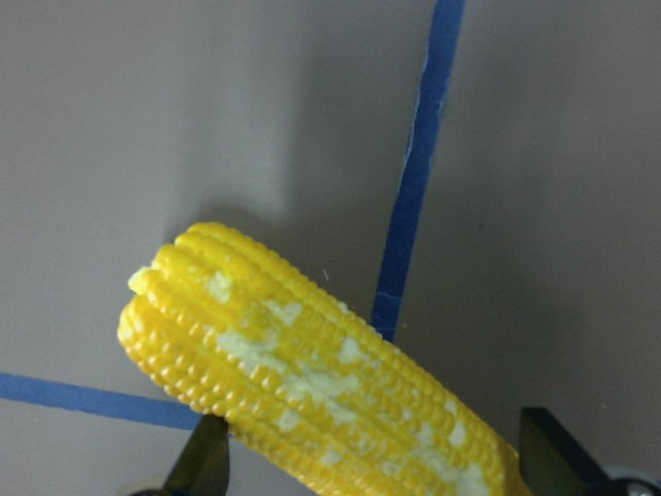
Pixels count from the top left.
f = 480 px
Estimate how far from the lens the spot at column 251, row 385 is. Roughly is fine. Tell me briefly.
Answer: 13 centimeters or so.
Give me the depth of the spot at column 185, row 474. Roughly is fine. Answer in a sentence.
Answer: That's 11 centimeters.
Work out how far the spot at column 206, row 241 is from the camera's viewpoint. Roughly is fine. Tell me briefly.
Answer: Close to 14 centimeters.
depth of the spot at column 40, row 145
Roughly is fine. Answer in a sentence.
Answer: The camera is 17 centimeters from the spot at column 40, row 145.
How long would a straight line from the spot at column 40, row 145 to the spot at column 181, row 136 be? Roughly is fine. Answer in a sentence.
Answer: I'd say 5 centimeters.
